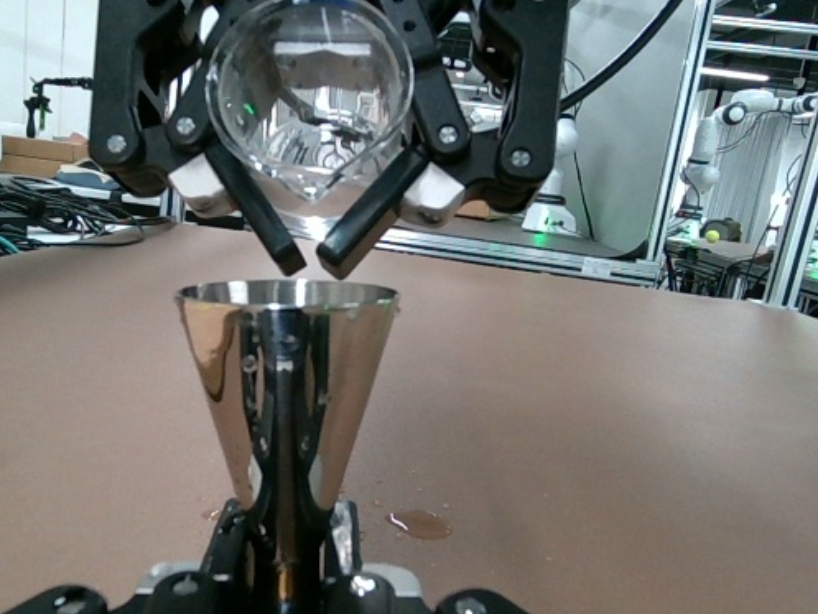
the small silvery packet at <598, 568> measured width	small silvery packet not found
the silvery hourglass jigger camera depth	11.1 cm
